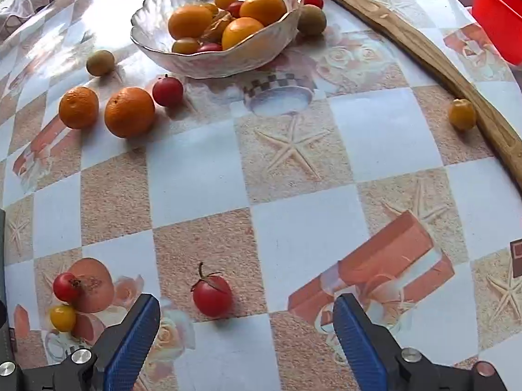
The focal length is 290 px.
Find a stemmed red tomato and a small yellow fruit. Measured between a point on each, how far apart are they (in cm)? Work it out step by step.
Stemmed red tomato: at (211, 296), depth ≈ 14.8 cm
Small yellow fruit: at (462, 113), depth ≈ 13.8 cm
Gap in the image plane ≈ 19.8 cm
Depth gap = 14.8 − 13.8 = 1.0 cm
Straight-line distance = √(gap in the image plane² + depth gap²) = √(19.8² + 1.0²) = 19.8 cm
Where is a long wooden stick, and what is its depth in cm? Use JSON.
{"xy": [428, 48], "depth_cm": 15.4}
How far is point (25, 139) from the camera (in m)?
0.235
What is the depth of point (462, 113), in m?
0.138
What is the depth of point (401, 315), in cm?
14.3
